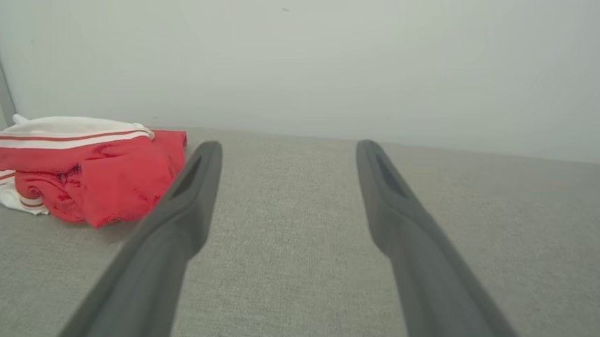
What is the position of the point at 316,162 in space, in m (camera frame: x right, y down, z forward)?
(0.020, -0.008, 0.429)

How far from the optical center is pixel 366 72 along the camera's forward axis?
607 mm

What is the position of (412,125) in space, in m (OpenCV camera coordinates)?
(0.213, -0.082, 0.649)

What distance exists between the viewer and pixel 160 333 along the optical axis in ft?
0.227

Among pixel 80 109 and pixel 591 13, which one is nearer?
pixel 591 13

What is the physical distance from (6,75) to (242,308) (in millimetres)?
800

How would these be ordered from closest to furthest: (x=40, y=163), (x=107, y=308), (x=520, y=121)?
(x=107, y=308) < (x=40, y=163) < (x=520, y=121)

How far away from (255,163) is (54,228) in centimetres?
21.2

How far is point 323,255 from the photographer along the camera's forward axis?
295mm

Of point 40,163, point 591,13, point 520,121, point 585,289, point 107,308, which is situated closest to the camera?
point 107,308

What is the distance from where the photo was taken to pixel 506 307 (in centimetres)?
25.9

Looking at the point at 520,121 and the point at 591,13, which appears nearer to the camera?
the point at 591,13

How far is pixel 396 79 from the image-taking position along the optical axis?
607 mm

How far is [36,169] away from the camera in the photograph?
32.7cm

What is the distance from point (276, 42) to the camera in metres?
0.597

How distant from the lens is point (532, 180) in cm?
41.3

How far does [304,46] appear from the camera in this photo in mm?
595

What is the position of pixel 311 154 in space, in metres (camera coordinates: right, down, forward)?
(0.015, -0.019, 0.450)

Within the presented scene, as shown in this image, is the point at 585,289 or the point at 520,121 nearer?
the point at 585,289

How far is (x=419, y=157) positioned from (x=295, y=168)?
173 millimetres

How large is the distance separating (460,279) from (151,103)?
726 millimetres

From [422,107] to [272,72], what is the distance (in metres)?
0.286
